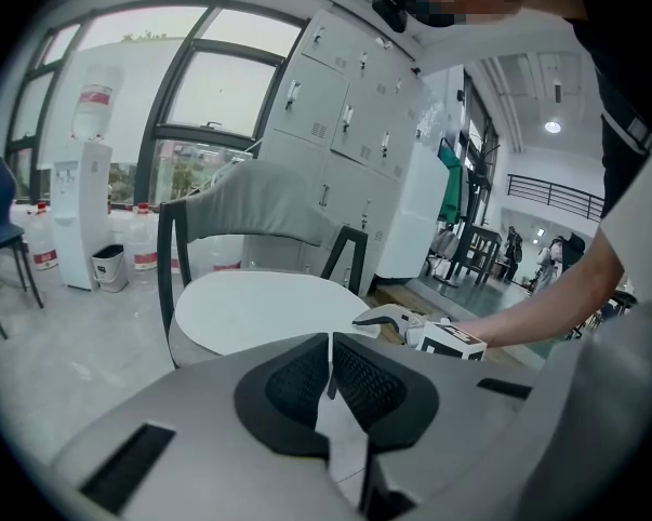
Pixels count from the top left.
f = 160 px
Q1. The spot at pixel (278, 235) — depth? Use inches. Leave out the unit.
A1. 24.8

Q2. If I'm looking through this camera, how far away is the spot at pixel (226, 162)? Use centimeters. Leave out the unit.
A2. 117.6

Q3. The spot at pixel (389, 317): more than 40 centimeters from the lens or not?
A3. no

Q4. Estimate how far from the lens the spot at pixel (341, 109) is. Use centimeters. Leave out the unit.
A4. 66.8

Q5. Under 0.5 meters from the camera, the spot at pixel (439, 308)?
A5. no

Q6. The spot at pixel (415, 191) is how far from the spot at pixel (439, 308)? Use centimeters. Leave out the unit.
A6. 96.8

